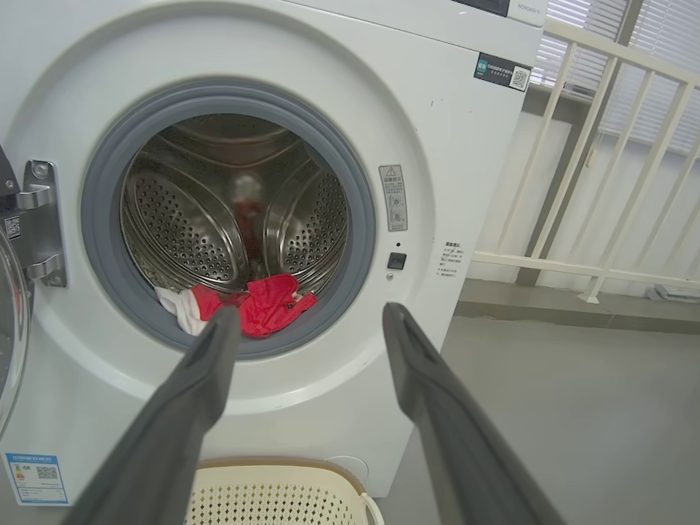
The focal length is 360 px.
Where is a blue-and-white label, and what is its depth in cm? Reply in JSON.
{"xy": [33, 468], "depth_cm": 48.5}
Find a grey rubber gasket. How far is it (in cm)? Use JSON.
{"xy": [200, 98], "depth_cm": 35.5}
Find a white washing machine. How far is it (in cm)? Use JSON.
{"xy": [320, 107], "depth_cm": 37.6}
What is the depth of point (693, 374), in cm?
130.1
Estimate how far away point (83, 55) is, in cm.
31.9
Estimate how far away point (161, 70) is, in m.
0.340
